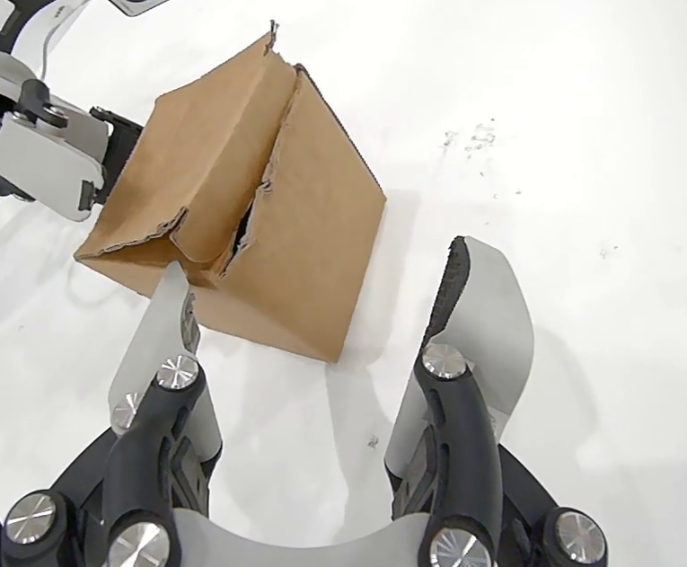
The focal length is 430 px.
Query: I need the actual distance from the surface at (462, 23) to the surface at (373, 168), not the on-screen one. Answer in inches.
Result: 4.0 in
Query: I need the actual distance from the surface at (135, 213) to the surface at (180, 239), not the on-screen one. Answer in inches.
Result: 1.2 in
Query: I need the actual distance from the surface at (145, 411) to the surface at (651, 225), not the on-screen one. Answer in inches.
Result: 6.7 in
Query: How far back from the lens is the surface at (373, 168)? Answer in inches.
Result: 8.7 in
